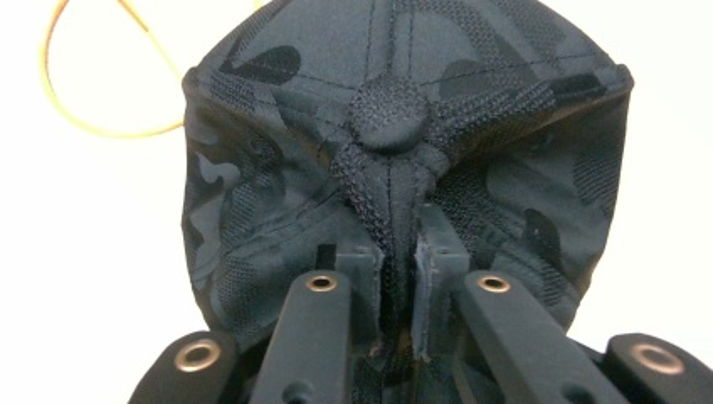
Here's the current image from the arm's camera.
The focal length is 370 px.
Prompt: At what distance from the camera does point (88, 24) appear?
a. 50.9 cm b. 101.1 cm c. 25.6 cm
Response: c.

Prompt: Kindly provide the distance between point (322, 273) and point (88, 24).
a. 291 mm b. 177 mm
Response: a.

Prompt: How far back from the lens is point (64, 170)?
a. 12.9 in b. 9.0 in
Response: b.

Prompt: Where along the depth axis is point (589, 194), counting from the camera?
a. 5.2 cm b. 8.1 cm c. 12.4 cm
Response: c.

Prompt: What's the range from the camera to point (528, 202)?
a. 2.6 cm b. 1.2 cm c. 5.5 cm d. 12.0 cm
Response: d.

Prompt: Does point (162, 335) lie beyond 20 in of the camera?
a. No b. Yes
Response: a.

